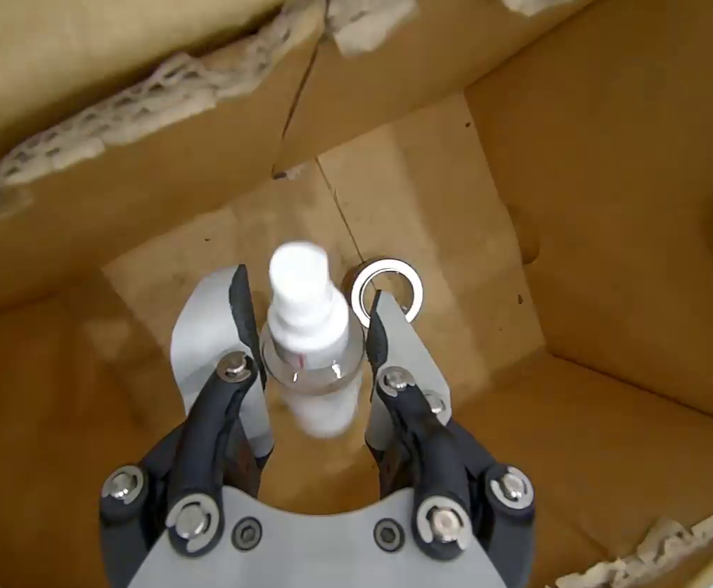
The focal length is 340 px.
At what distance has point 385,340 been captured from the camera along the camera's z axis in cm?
10.5

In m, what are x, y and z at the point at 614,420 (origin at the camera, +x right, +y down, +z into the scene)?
(0.157, 0.077, 0.212)

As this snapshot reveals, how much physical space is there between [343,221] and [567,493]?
7.85 inches

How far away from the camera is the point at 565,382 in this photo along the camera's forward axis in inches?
10.06

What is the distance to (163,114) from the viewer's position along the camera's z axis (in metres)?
0.057

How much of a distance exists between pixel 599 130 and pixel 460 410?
20.2 cm

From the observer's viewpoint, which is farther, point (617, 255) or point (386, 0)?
point (617, 255)

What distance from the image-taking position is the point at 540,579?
0.148 metres

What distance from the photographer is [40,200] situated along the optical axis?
0.062 meters

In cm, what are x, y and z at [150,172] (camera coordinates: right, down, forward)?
(-5.5, -3.3, 8.4)

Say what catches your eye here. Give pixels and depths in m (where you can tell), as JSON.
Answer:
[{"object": "white tape ring", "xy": [386, 288]}, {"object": "white spray bottle", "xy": [309, 337], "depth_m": 0.108}]

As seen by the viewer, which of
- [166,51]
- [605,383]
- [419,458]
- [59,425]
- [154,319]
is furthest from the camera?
[605,383]

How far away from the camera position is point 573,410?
0.231 meters

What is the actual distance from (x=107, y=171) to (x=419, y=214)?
0.199 metres

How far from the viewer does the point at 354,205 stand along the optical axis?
0.734ft

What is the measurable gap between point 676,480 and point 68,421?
0.955 ft

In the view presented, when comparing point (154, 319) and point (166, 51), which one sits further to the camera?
point (154, 319)

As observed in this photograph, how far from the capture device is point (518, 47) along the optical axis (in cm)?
17.4
